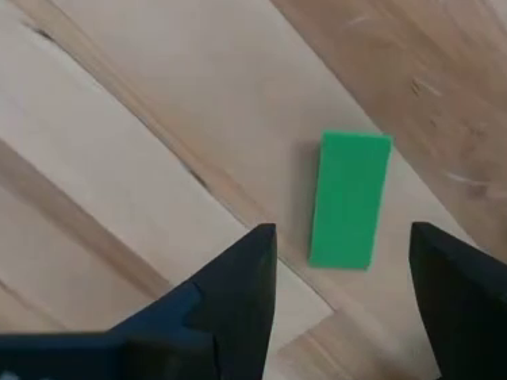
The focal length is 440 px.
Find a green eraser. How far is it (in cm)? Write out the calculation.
Location: (354, 152)
Edges: (317, 197), (380, 204)
Size in the image = √((380 - 317)² + (204 - 197)²) = 63 px
Physical size ≈ 2.0 cm
Depth = focal length · physical size / size in the image = 440 · 2.0 / 63 = 14.0 cm
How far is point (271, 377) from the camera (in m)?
0.17
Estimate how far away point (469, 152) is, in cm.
13.4
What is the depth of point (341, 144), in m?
0.13
